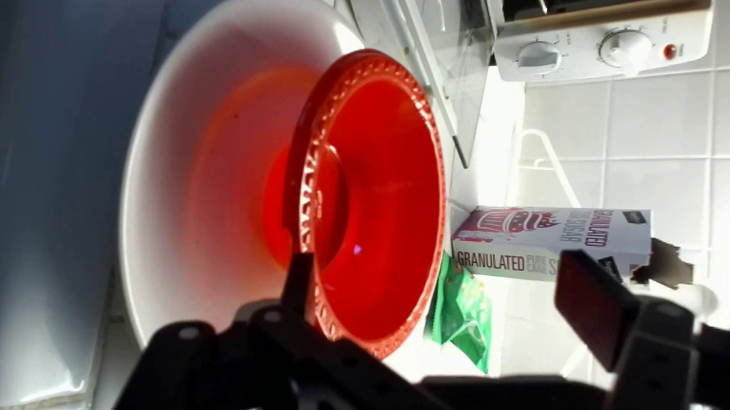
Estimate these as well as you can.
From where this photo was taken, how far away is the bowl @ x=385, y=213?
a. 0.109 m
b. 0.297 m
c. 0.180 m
b
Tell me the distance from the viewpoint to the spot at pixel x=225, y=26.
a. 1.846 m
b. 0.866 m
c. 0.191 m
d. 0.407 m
c
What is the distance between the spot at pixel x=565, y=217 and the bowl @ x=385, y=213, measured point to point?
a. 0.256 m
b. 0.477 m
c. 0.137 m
a
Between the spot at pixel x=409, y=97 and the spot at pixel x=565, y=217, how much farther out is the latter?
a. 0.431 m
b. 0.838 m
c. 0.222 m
c
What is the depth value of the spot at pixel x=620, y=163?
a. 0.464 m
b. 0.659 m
b
